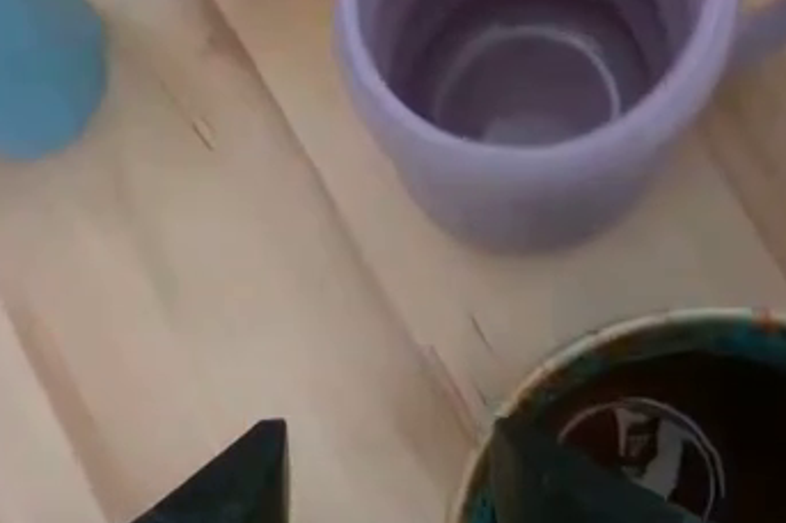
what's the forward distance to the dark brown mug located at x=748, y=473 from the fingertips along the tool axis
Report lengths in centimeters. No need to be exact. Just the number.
9
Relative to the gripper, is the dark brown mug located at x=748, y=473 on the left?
No
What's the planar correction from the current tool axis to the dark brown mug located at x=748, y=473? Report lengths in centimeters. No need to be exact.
right 11, down 6
